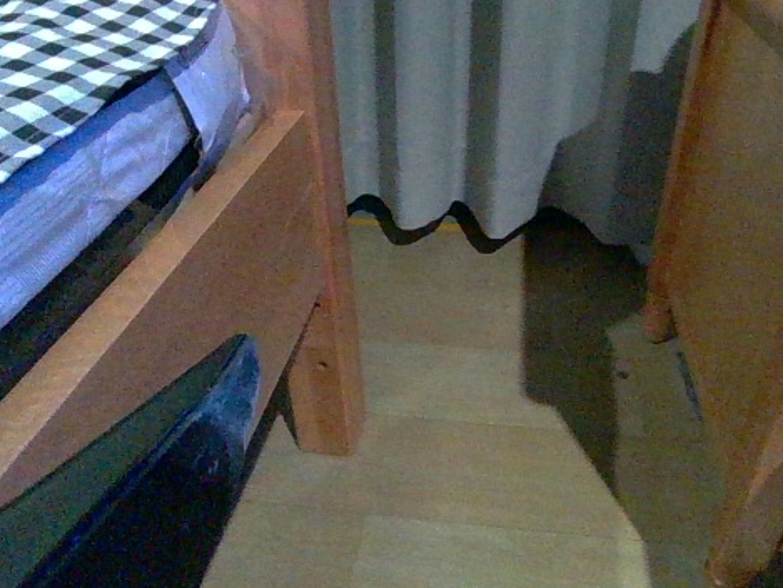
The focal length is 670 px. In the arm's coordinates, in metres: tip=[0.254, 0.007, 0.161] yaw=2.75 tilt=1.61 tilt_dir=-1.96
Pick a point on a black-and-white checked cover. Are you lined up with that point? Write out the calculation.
Black-and-white checked cover: at (30, 50)
Spot straight below the gripper: below the picture
Offset right in the picture ≈ -0.213 m
Offset up in the picture ≈ 0.235 m
Picture right, in the arm's axes = (cos(yaw), sin(yaw)) = (cos(2.75), sin(2.75)) = (-0.924, 0.382)
Picture up, in the arm's axes = (-sin(yaw), cos(yaw)) = (-0.382, -0.924)
Move = offset right · picture right + offset up · picture up = -0.213 · (-0.924, 0.382) + 0.235 · (-0.382, -0.924) = (0.107, -0.299) m
Goal = tip + move = (0.254, 0.007) + (0.107, -0.299) = (0.361, -0.292) m
Length of the move = √(0.107² + (-0.299)²) = 0.318 m
Lined up (within 0.02 m)? 0.318 ≥ 0.02, so no
